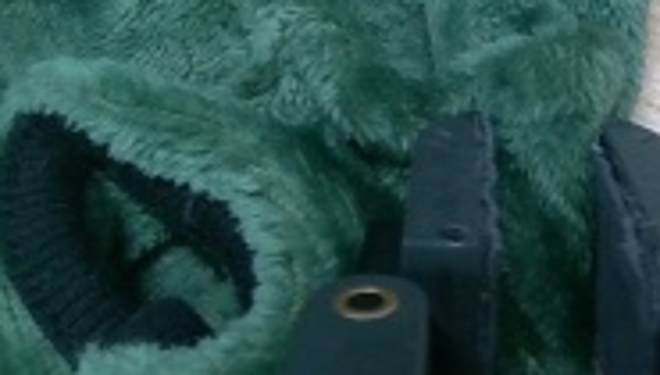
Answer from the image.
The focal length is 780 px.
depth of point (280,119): 9.5 centimetres
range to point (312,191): 8.9 centimetres
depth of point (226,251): 9.0 centimetres
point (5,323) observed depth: 9.3 centimetres
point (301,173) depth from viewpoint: 9.0 centimetres
